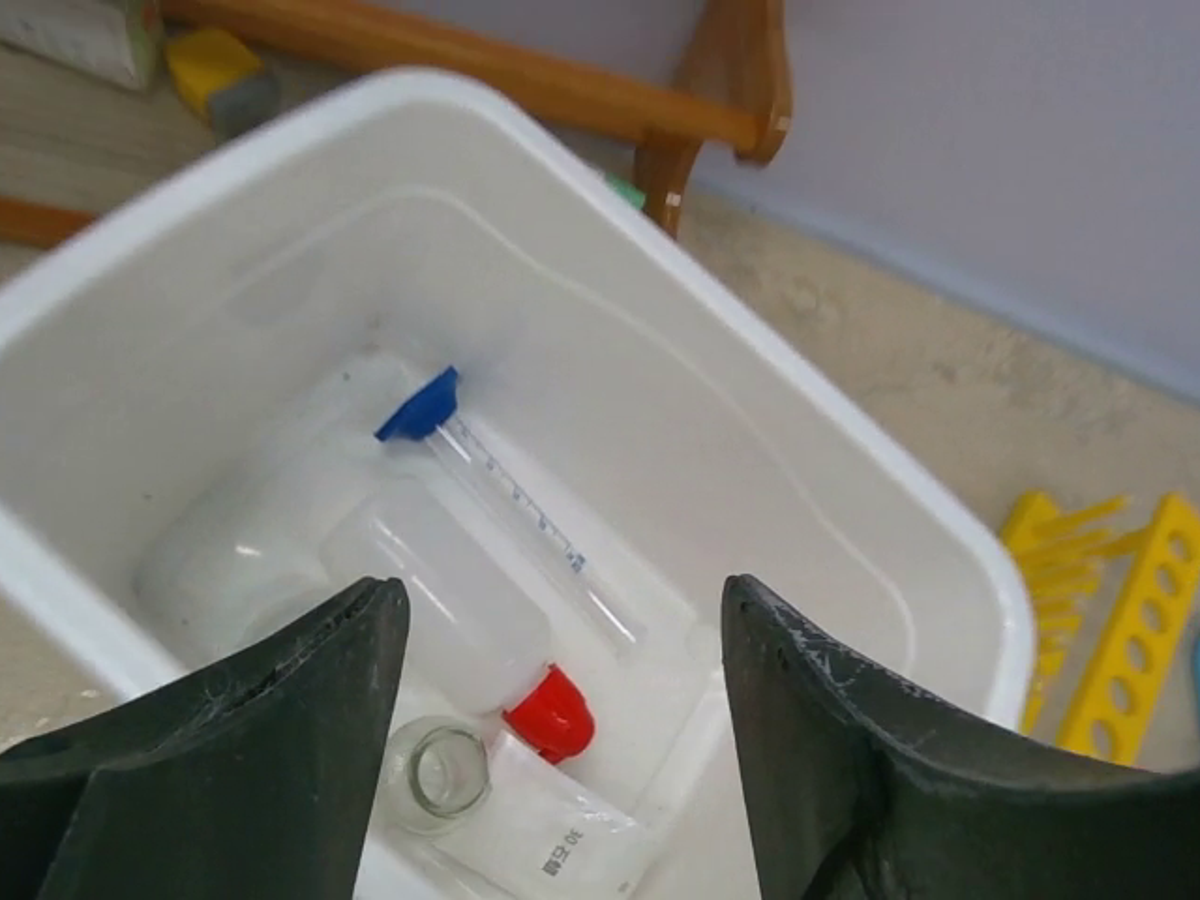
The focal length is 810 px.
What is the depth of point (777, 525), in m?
0.373
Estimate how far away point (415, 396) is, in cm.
40.7
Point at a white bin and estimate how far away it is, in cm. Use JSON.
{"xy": [394, 242], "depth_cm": 35.8}
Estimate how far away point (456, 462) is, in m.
0.429
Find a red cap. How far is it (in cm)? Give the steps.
Position in the image: (548, 720)
Edges: (530, 693), (583, 747)
Span in the image = sqrt((583 - 530)**2 + (747 - 693)**2) = 76 px
Actual span ~ 3.5 cm
Depth = focal length * actual span / span in the image = 810 * 3.5 / 76 = 37.3 cm
